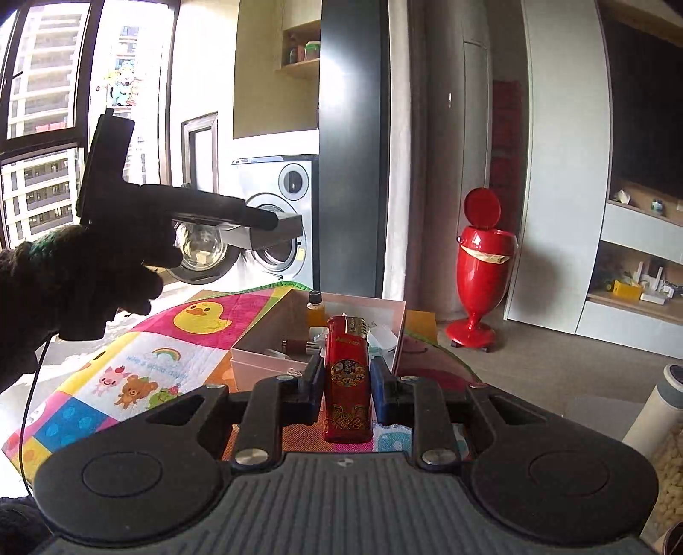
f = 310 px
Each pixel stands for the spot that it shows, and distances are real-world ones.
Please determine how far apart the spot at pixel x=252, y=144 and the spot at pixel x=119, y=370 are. 1.54 meters.
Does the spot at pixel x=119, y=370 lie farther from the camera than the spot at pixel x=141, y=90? No.
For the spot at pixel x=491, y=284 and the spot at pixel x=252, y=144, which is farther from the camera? The spot at pixel x=252, y=144.
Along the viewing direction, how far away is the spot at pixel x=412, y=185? 1.26 meters.
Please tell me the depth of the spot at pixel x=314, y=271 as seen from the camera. 1.62 meters.
